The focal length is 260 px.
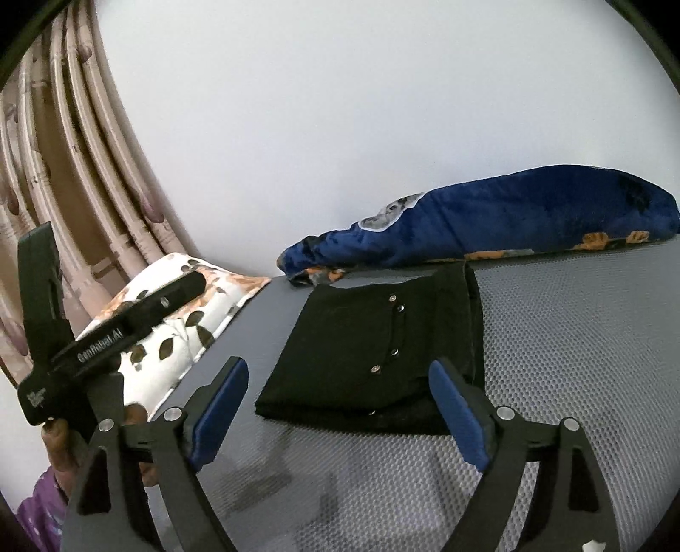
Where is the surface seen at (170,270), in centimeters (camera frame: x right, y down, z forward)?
(-50.7, -5.0, 65.3)

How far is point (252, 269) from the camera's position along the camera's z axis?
82.2 cm

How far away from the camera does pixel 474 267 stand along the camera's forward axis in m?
0.387

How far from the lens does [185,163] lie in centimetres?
64.3

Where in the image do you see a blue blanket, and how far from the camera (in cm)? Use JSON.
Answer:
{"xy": [510, 224], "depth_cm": 32.3}

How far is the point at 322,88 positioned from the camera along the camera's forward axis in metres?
0.393

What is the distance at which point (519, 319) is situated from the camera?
0.888 ft

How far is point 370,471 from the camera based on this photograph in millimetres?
206

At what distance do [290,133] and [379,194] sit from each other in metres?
0.235

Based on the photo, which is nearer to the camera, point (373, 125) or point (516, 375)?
point (516, 375)

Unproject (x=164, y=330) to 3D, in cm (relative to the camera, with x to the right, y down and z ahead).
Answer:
(-41.4, 9.9, 50.2)

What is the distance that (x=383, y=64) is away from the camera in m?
0.325

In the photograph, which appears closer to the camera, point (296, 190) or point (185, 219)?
point (296, 190)

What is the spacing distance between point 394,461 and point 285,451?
0.130 m

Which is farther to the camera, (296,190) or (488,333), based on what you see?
(296,190)

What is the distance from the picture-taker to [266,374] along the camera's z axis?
392mm

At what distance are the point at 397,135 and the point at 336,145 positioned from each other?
0.410 feet

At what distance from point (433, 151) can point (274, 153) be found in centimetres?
34.6
